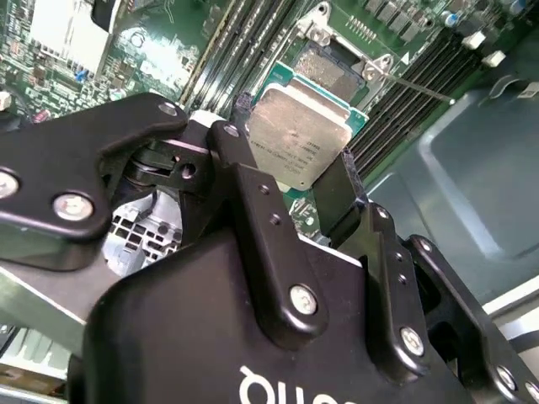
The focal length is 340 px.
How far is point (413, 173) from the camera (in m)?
0.252
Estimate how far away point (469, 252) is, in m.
0.182
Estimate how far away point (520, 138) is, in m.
0.190
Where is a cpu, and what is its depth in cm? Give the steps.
Pixel: (294, 122)
Edge pixels: (254, 105), (336, 156)
Apparent size = √((336 - 254)² + (156 - 105)²) = 97 px
Physical size ≈ 4.3 cm
Depth = focal length · physical size / apparent size = 340 · 4.3 / 97 = 15.1 cm
